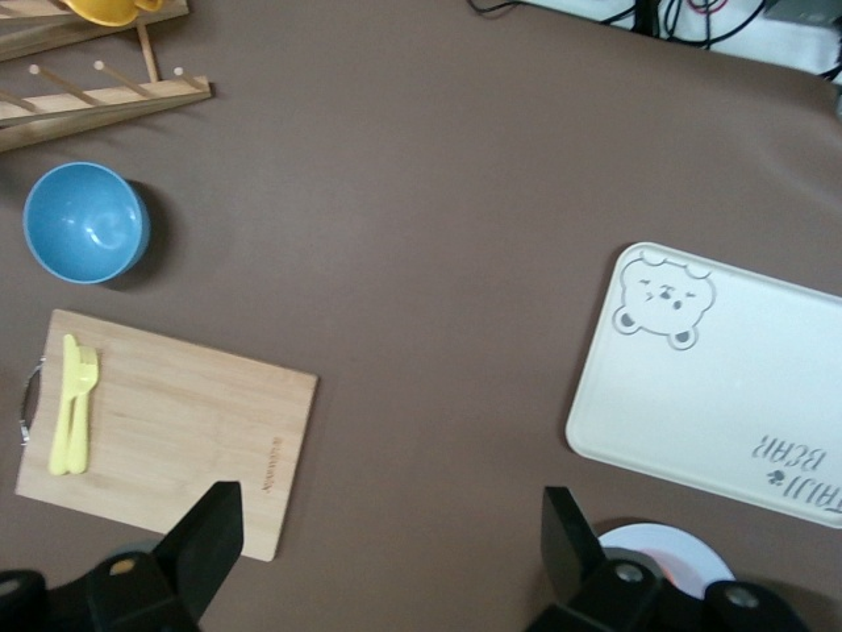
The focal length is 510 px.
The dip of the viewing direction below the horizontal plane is 87°.
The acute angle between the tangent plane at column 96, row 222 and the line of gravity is 79°.
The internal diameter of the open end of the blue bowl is 12.4 cm.
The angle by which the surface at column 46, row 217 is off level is 48°.
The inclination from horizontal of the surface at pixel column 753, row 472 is 0°.
